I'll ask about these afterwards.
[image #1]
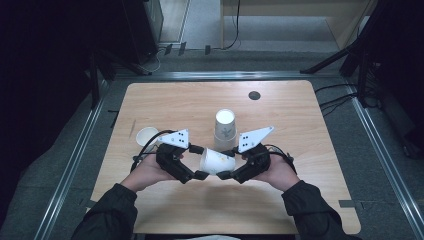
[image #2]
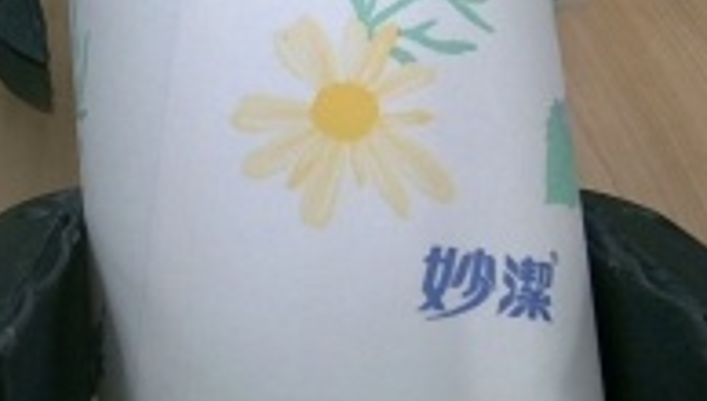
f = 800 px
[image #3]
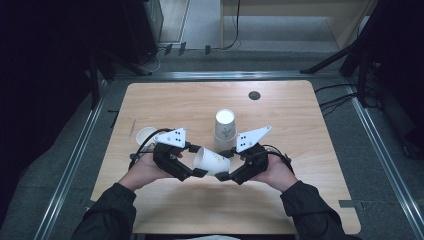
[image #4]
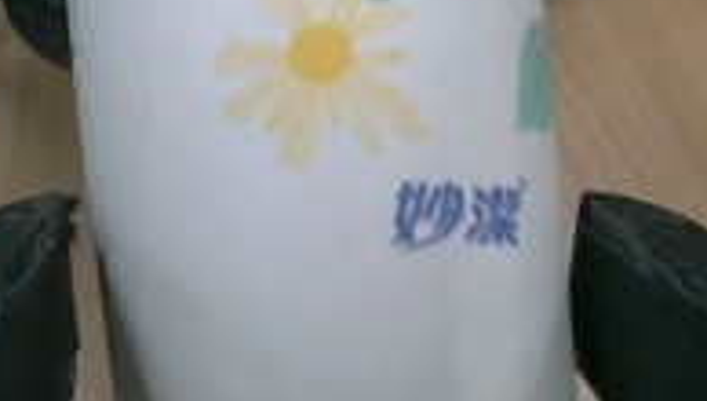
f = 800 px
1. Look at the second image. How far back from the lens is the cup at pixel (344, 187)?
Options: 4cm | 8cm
8cm
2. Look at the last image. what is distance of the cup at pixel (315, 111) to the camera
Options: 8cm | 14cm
8cm
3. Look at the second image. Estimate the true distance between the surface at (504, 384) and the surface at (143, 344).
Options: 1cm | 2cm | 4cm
4cm
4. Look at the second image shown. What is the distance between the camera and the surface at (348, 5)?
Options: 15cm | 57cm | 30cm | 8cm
8cm
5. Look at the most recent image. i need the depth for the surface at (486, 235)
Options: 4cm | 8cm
8cm
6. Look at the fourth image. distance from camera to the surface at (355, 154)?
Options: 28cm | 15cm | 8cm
8cm
